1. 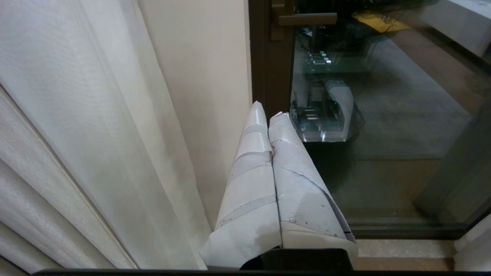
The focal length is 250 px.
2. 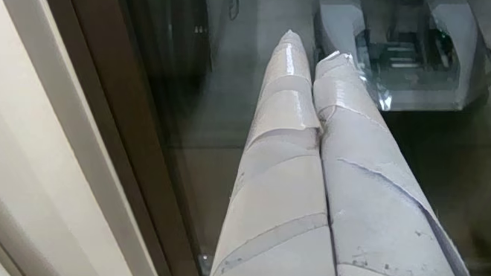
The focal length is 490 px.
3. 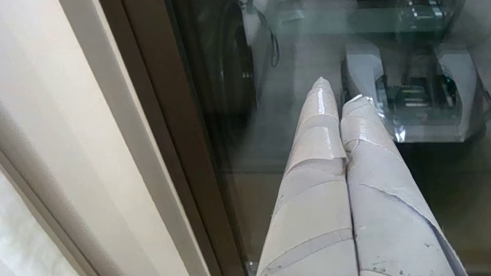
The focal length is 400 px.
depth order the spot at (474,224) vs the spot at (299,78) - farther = The spot at (474,224)
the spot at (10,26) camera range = 601 millimeters
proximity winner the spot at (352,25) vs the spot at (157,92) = The spot at (352,25)
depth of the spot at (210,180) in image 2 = 972 millimeters
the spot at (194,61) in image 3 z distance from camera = 722 millimeters
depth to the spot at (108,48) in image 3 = 675 millimeters
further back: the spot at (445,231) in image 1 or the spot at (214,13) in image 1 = The spot at (445,231) in image 1
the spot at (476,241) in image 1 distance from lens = 1023 millimeters
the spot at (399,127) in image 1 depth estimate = 772 millimeters
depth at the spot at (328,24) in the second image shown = 693 millimeters
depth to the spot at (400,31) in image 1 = 575 millimeters
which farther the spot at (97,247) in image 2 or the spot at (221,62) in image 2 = The spot at (97,247) in image 2
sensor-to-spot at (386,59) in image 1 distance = 624 millimeters
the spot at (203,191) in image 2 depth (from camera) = 1002 millimeters
